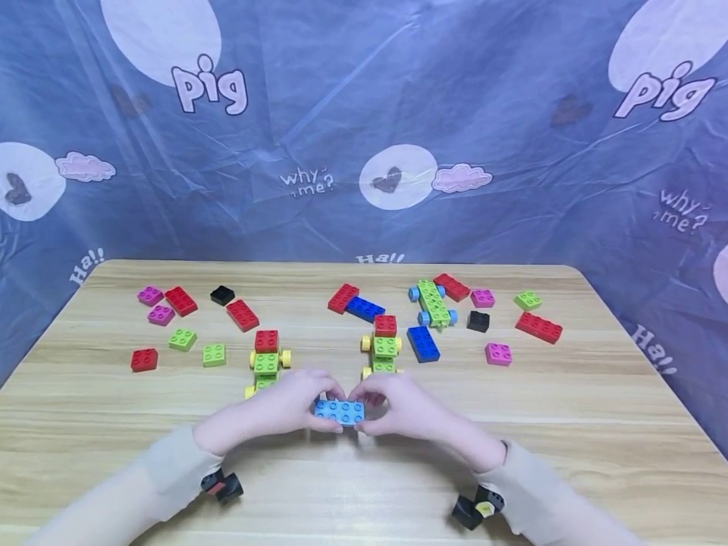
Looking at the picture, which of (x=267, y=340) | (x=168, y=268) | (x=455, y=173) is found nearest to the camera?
(x=267, y=340)

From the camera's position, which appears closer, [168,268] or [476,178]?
[476,178]

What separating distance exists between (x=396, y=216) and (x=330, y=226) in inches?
4.83

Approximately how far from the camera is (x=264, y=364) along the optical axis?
481 millimetres

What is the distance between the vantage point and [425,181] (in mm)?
599

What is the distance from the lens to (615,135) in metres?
0.57

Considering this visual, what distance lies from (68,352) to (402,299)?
0.57 meters

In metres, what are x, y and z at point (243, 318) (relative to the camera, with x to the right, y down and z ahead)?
(-0.207, 0.087, 0.585)

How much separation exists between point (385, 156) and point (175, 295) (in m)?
0.45

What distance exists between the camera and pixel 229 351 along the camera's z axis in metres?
0.55

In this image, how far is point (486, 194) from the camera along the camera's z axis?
624 millimetres

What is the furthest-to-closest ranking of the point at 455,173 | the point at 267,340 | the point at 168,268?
the point at 168,268, the point at 455,173, the point at 267,340

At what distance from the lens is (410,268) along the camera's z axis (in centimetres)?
73.2

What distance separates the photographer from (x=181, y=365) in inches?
20.60

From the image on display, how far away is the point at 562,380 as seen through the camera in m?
0.57

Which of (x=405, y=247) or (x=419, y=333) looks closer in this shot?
(x=419, y=333)

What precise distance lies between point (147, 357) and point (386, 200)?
476 millimetres

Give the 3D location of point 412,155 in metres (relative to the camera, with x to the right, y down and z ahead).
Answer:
(0.073, -0.203, 0.557)

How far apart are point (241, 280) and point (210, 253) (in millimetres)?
98

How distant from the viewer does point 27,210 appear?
0.50 metres

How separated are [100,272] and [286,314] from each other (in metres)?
0.40

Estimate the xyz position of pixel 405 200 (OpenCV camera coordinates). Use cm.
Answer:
(7.0, -13.9, 61.7)

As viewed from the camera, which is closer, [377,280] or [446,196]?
[446,196]
